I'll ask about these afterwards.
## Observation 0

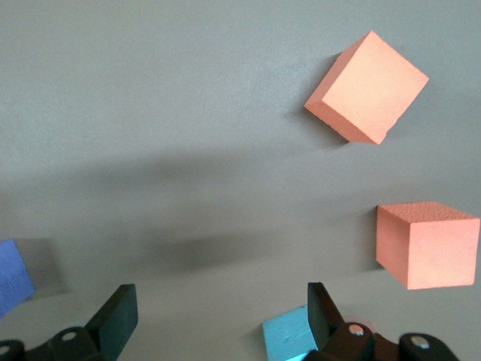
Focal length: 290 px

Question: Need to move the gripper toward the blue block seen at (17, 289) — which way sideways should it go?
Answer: left

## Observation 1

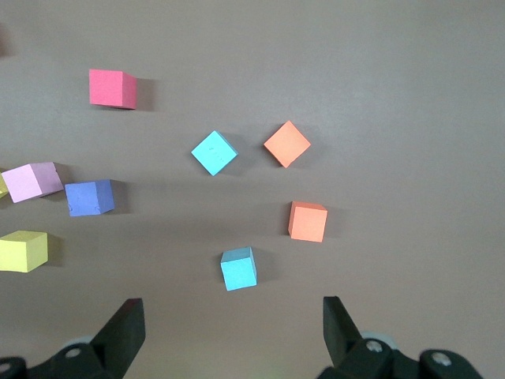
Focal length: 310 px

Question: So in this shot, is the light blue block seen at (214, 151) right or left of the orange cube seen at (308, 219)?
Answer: left

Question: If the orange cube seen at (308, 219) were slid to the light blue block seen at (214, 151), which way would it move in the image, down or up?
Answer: up

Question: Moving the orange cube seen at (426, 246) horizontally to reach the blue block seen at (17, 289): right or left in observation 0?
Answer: left

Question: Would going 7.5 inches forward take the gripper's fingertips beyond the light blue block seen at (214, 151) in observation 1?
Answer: no

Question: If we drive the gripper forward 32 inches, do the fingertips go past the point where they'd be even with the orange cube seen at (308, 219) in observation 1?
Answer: yes

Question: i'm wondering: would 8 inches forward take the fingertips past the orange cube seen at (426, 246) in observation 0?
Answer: yes

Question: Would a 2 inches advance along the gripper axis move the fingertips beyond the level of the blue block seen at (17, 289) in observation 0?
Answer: no

